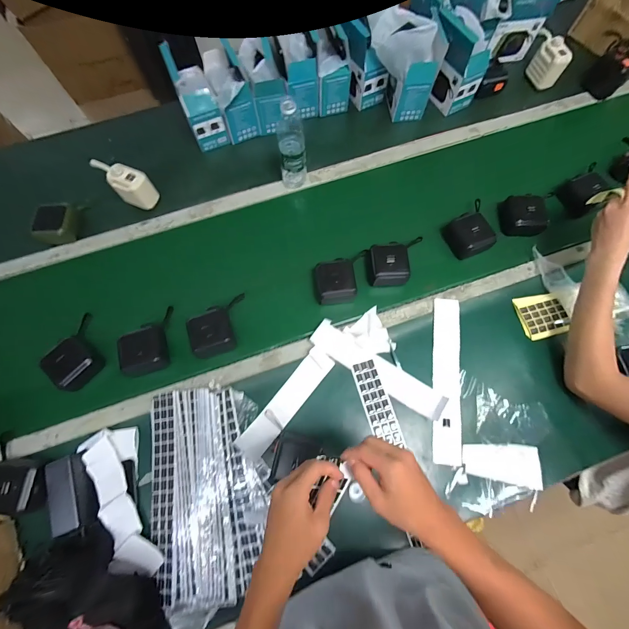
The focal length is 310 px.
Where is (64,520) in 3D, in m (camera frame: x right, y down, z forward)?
(-0.432, 0.357, 0.532)

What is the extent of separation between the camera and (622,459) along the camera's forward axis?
671mm

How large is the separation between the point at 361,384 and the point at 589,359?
1.452 feet

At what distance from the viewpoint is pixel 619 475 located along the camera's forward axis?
2.230 ft

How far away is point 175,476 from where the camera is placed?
59.7 centimetres

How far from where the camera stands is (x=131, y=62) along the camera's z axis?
1896 millimetres

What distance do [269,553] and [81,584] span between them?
1.242 ft

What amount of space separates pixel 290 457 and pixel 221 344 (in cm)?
26.6

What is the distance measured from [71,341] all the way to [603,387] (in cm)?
107.0

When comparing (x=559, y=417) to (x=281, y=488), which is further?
(x=559, y=417)

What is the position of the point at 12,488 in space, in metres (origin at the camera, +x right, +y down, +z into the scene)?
(-0.564, 0.325, 0.573)

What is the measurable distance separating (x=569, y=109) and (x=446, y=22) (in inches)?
19.07

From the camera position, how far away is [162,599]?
528 mm

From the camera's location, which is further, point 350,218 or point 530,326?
point 350,218

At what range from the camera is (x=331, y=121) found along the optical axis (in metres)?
0.923

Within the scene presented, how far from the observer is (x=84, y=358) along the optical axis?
2.125ft

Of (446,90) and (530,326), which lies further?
(446,90)

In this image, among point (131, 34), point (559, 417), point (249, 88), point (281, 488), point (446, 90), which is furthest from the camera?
point (131, 34)

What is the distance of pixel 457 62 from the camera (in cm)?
77.4

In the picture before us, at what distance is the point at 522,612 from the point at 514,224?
2.401ft

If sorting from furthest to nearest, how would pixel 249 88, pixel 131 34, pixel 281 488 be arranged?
1. pixel 131 34
2. pixel 249 88
3. pixel 281 488

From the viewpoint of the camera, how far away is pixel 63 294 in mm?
859

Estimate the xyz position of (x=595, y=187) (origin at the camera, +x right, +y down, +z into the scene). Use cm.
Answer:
(68.7, -31.0, 75.1)
